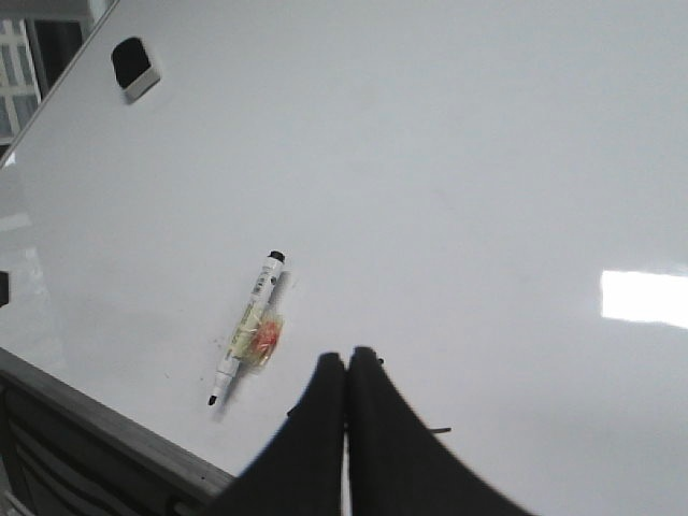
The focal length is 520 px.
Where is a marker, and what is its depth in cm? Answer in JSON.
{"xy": [247, 327], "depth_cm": 41.3}
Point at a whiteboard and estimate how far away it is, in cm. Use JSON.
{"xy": [449, 163], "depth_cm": 42.5}
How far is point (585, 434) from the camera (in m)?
0.291
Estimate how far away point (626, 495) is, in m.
0.270
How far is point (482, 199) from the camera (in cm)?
39.5
